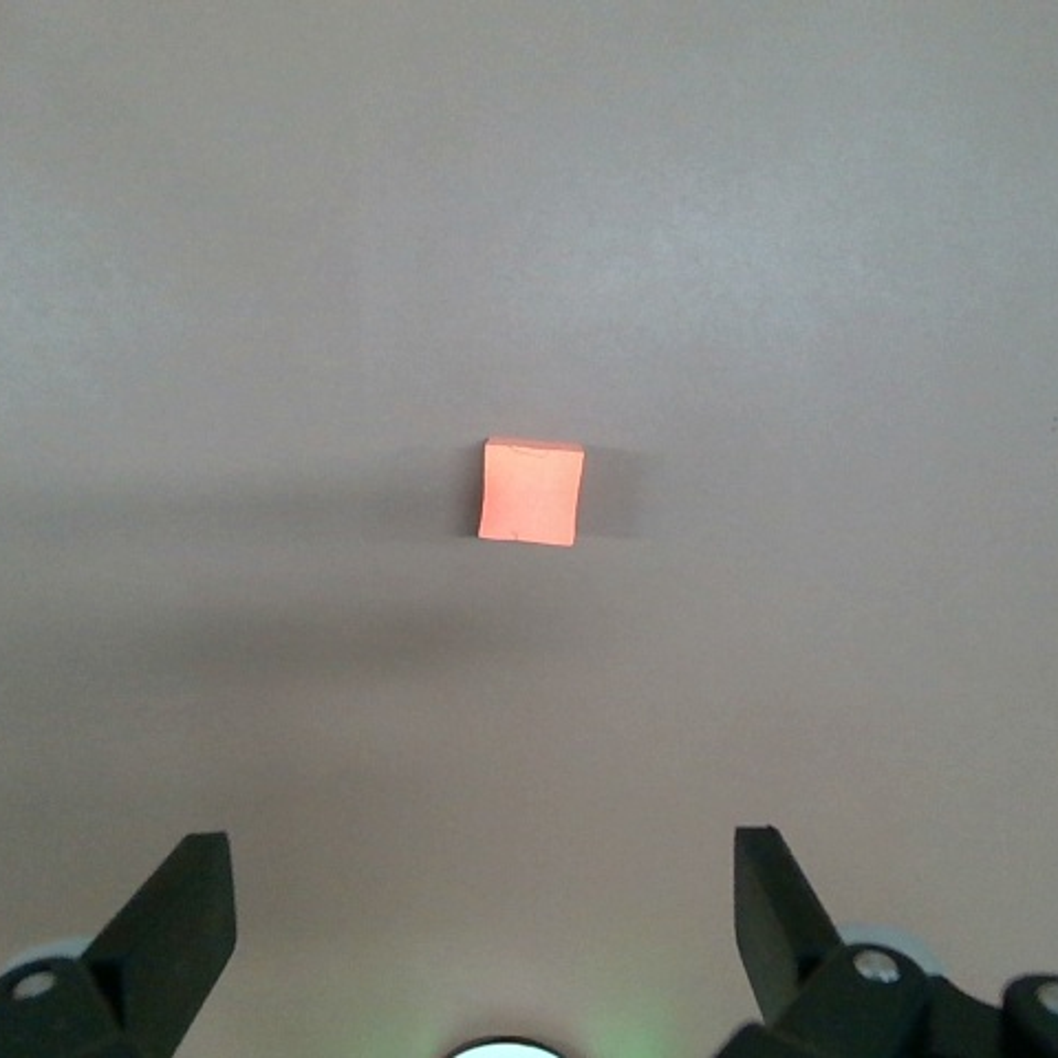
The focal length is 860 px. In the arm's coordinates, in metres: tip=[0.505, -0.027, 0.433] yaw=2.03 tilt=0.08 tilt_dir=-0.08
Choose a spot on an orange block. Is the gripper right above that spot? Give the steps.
Orange block: at (532, 474)
Going straight down, the gripper lands at: (543, 513)
Gap right in the picture ≈ -0.007 m
Gap up in the picture ≈ 0.025 m
Picture right, in the arm's axes = (cos(yaw), sin(yaw)) = (cos(2.03), sin(2.03)) = (-0.443, 0.896)
Picture up, in the arm's axes = (-sin(yaw), cos(yaw)) = (-0.896, -0.443)
Move = gap right × picture right + gap up × picture up = -0.007 × (-0.443, 0.896) + 0.025 × (-0.896, -0.443) = (-0.019, -0.017) m
Goal = tip + move = (0.505, -0.027) + (-0.019, -0.017) = (0.486, -0.044) m
Distance to move = √((-0.019)² + (-0.017)²) = 0.025 m
Lined up (within 0.02 m)? 0.025 ≥ 0.02, so no
